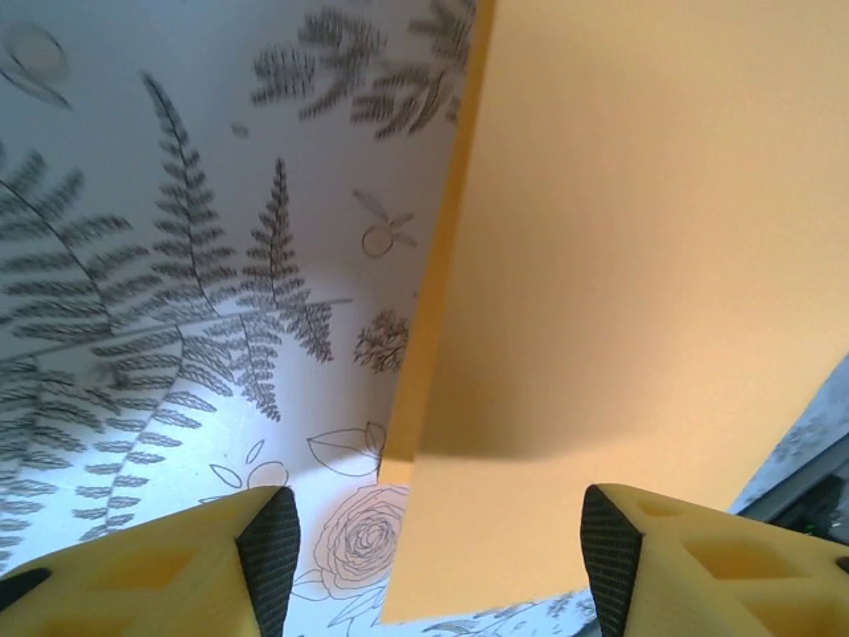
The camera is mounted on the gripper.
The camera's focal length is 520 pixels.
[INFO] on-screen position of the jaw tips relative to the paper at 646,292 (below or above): below
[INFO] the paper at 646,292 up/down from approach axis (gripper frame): 3.5 centimeters up
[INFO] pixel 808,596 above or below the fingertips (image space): below
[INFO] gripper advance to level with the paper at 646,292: 1.8 centimeters
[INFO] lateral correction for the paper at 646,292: 3.8 centimeters to the right
